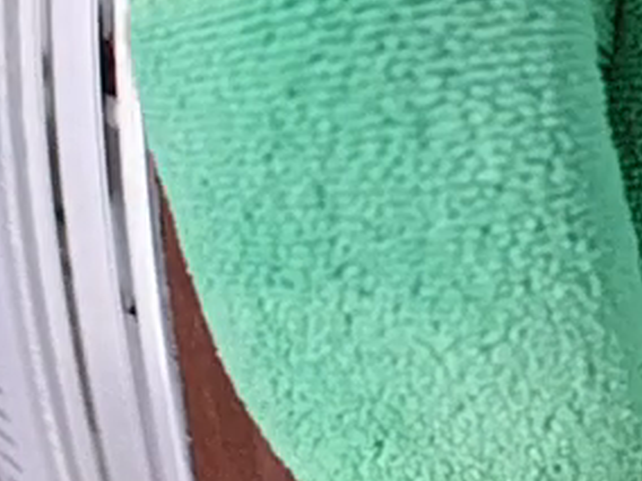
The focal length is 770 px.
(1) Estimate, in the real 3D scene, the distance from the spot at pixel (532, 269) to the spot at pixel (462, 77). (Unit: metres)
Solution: 0.018 metres
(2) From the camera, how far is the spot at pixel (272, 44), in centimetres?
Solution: 6.4 centimetres
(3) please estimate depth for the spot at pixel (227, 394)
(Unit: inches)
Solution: 6.9 inches
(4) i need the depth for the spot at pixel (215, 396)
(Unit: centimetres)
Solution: 18.0 centimetres
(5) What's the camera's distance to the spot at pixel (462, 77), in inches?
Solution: 2.5 inches
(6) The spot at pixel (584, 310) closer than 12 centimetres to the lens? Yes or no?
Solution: Yes
